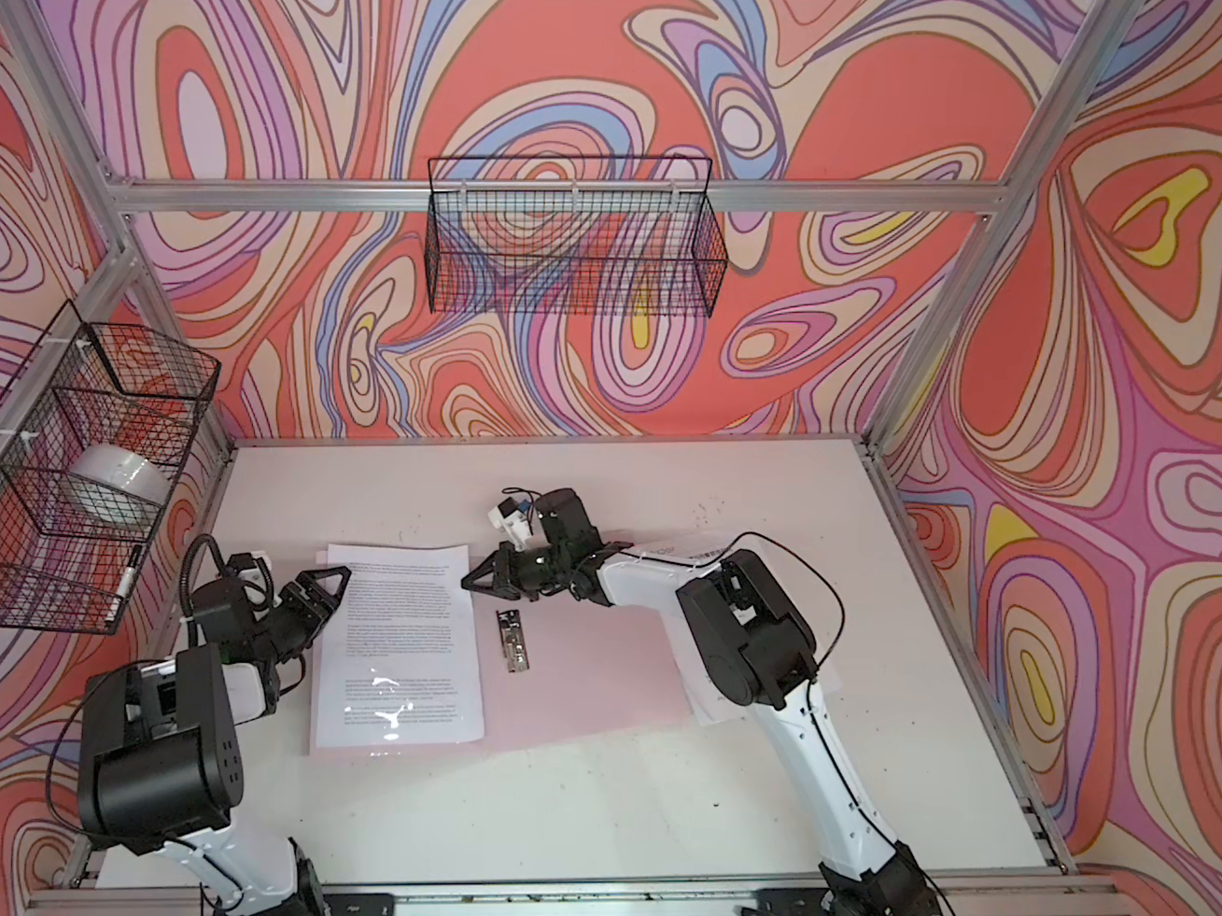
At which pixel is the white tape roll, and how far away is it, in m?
(119, 484), 0.747 m
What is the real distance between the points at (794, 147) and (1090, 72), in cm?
32.4
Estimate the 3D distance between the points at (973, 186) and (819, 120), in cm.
24.5
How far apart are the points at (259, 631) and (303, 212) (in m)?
0.58
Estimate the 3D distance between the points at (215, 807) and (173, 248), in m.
0.83
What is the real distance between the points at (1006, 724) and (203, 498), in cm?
130.1
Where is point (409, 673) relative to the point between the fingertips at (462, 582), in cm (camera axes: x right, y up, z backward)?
-6.2, -11.1, 10.1
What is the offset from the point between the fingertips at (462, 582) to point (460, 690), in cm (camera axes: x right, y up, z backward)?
0.7, -13.2, 10.6
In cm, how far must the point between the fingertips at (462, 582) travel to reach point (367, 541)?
17.7
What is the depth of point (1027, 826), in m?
0.83
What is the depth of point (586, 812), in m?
0.84
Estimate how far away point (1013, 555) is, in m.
0.94
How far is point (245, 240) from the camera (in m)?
0.98
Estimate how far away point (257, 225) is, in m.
0.97
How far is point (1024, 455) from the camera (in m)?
0.91
